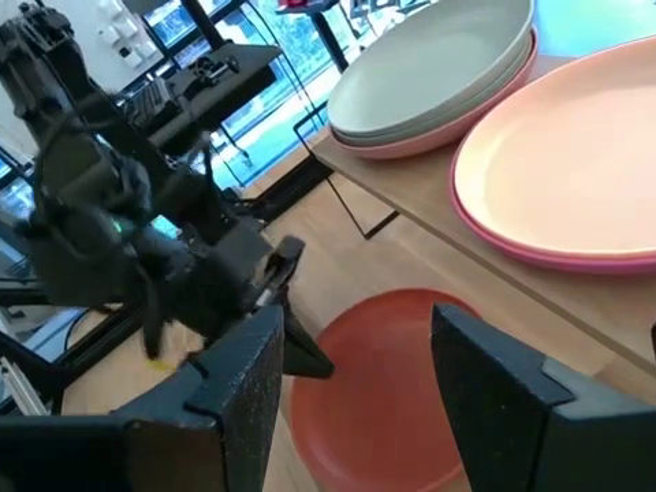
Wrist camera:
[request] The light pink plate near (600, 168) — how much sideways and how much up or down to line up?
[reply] 153 mm to the right and 8 mm up.
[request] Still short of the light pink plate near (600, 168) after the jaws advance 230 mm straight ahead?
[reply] No.
